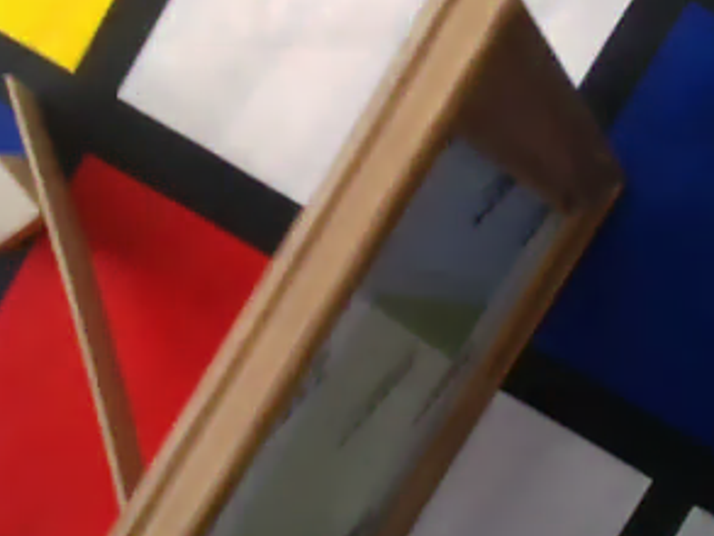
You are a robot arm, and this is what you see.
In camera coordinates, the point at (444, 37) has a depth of 22.4 cm.
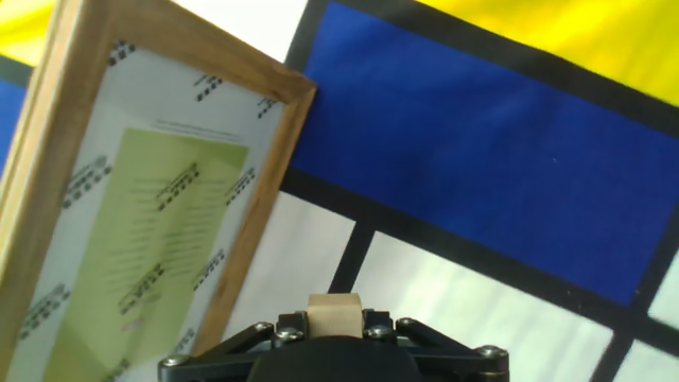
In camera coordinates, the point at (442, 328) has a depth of 47.1 cm.
